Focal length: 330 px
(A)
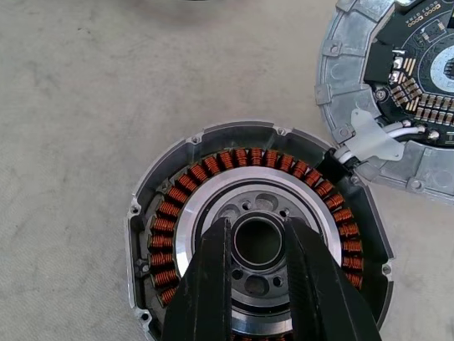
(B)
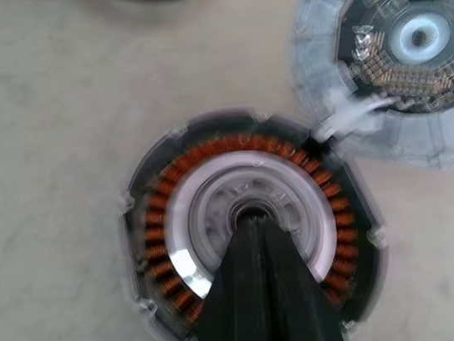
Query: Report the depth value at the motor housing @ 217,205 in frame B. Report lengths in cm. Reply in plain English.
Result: 11.9cm.
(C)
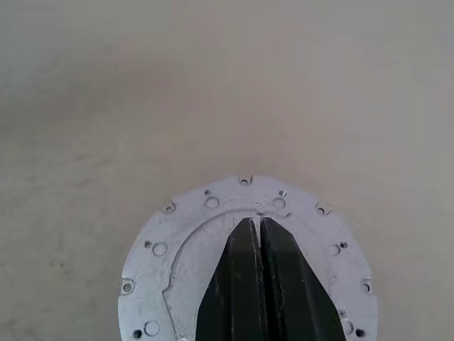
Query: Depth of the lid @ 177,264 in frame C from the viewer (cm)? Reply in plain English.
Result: I'd estimate 10.3cm.
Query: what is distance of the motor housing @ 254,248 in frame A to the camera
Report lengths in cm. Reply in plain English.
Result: The depth is 10.9cm.
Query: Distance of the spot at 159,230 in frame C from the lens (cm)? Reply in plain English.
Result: Depth: 11.0cm.
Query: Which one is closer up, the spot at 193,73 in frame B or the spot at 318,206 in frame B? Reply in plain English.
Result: Going with the spot at 318,206 in frame B.
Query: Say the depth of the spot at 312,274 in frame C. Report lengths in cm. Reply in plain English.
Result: Roughly 7.5cm.
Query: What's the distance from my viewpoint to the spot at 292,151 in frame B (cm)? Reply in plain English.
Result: 13.3cm from the camera.
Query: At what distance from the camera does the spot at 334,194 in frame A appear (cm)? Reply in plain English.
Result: It's roughly 13.1cm from the lens.
